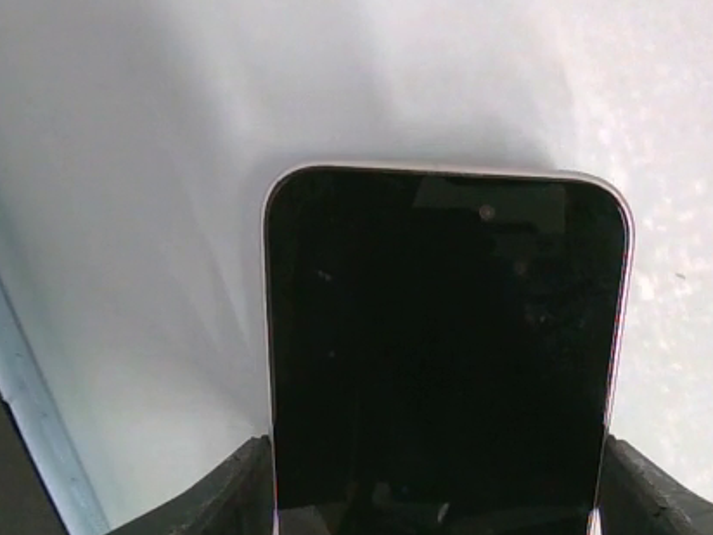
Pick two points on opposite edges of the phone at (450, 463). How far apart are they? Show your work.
Physical size ≈ 6.6 cm
Edge pixels: (273, 456), (597, 470)
Size in the image = √((597 − 273)² + (470 − 456)²) = 324 px
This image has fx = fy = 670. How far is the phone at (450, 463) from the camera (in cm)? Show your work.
Depth = focal length × physical size ÷ size in the image = 670 × 6.6 ÷ 324 = 13.6 cm
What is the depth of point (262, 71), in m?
0.13
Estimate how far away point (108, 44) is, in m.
0.13
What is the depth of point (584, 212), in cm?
12.2
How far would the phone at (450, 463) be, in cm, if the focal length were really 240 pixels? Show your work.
Depth = focal length × physical size ÷ size in the image = 240 × 6.6 ÷ 324 = 4.9 cm
